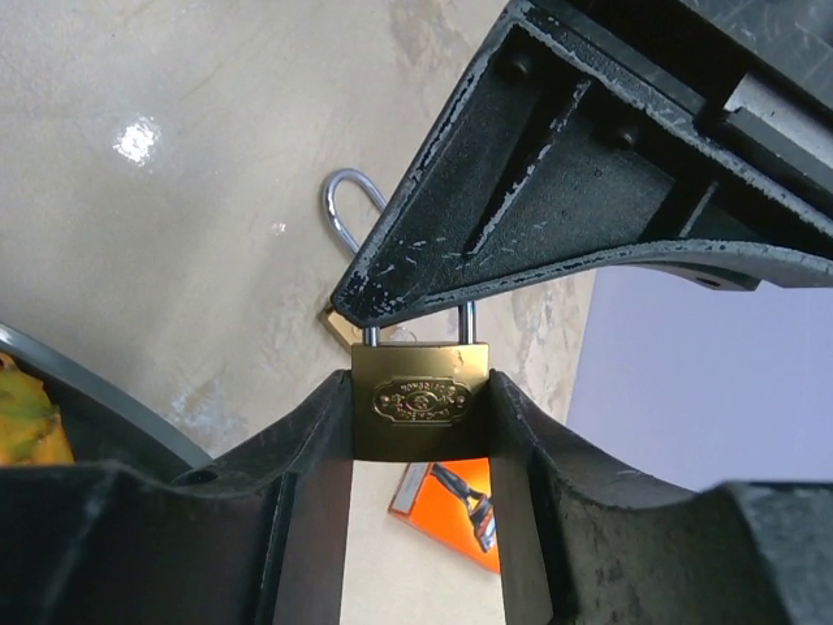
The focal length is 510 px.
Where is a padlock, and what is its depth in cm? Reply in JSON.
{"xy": [418, 391], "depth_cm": 13.4}
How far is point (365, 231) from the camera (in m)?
0.387
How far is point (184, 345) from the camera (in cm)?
28.7
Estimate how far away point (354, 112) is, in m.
0.380
